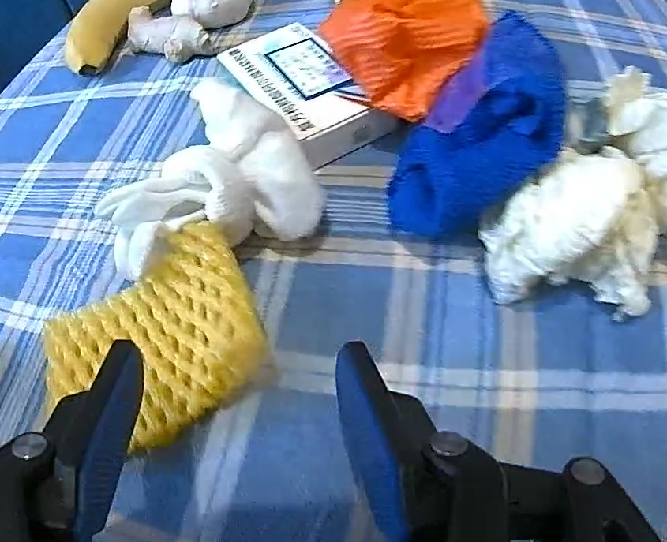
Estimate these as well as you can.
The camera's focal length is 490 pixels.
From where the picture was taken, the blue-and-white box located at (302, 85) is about 0.206 metres away.
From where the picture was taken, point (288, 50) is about 0.223 metres away.
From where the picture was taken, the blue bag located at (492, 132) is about 0.146 metres away.
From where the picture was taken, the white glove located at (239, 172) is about 0.157 metres away.
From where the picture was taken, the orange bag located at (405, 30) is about 0.161 metres away.
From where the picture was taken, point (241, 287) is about 0.141 metres away.
